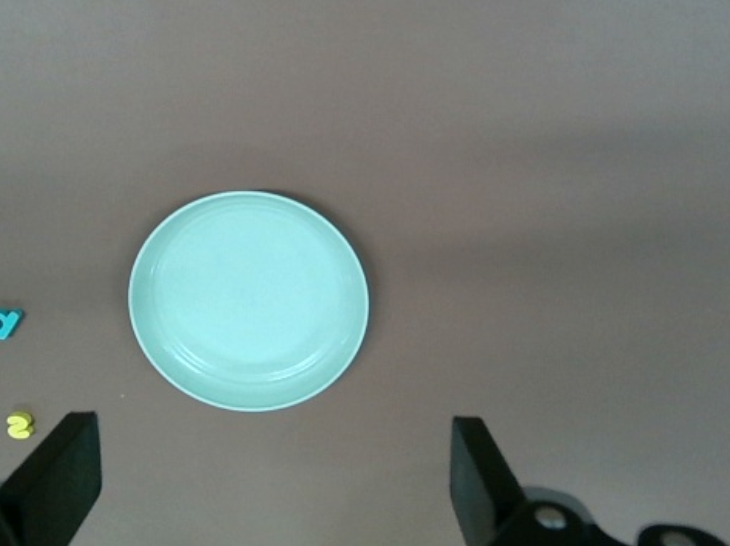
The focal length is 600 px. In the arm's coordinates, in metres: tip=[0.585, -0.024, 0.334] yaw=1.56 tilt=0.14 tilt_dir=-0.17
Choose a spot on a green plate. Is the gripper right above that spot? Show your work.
Green plate: at (250, 301)
Spot straight below the gripper: (311, 183)
Offset right in the image ≈ -0.054 m
Offset up in the image ≈ -0.104 m
Image right, in the arm's axes = (cos(yaw), sin(yaw)) = (cos(1.56), sin(1.56)) = (0.011, 1.000)
Image up, in the arm's axes = (-sin(yaw), cos(yaw)) = (-1.000, 0.011)
Move = offset right × image right + offset up × image up = -0.054 × (0.011, 1.000) + (-0.104) × (-1.000, 0.011) = (0.103, -0.055) m
New position = tip + move = (0.585, -0.024) + (0.103, -0.055) = (0.688, -0.079) m
Distance to move = √(0.103² + (-0.055)²) = 0.117 m
Lined up (within 0.02 m)? 0.117 ≥ 0.02, so no
